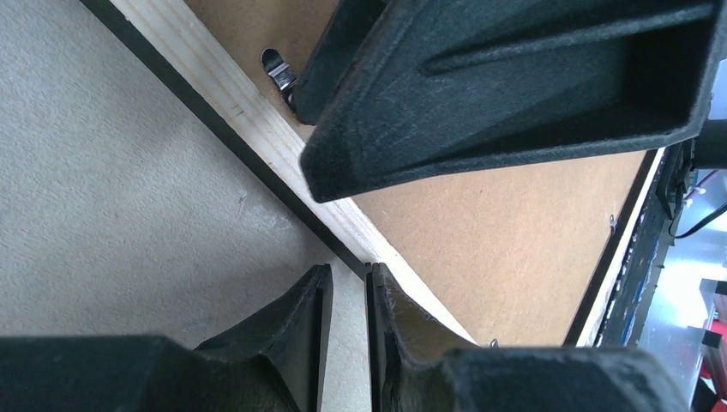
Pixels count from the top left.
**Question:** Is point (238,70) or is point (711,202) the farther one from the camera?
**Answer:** It would be point (711,202).

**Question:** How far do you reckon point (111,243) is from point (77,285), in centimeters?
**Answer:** 1.4 centimeters or so.

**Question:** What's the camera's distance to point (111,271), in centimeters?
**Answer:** About 11.0 centimeters from the camera.

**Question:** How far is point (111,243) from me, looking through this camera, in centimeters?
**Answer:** Its depth is about 10.9 centimeters.

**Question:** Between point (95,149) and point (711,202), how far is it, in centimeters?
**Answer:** Close to 77.3 centimeters.

